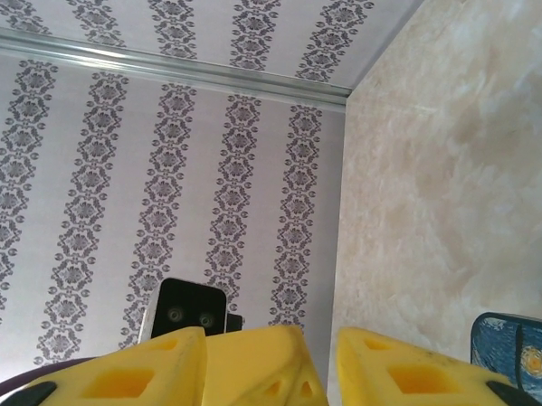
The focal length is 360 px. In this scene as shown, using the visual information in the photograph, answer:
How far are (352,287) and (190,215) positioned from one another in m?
0.330

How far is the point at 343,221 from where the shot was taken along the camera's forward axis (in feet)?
2.098

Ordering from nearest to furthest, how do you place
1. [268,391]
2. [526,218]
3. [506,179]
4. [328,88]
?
[268,391] → [526,218] → [506,179] → [328,88]

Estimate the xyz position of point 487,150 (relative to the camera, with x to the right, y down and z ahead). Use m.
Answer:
(0.185, -0.045, 0.304)

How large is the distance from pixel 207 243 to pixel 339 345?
613 mm

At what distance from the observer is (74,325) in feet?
2.044

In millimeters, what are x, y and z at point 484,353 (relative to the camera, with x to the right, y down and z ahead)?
(109, 77, 179)

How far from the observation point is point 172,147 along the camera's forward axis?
704 millimetres

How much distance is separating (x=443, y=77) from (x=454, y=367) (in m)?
0.388

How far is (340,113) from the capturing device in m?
0.757

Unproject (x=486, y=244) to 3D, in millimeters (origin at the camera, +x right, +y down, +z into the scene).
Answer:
(177, 34, 290)

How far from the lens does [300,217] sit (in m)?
0.720

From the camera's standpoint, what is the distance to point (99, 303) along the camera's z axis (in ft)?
2.086

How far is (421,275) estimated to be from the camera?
14.81 inches

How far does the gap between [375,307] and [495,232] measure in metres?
0.225

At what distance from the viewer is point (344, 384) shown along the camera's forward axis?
86 mm

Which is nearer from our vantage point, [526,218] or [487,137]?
[526,218]

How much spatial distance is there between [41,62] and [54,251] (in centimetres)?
36.9

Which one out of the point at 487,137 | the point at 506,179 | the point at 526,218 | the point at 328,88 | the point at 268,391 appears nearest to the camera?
the point at 268,391

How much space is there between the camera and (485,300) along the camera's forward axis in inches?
11.10

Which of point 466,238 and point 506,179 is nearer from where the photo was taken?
point 506,179

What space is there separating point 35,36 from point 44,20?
5.9 cm

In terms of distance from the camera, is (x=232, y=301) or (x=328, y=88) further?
(x=328, y=88)
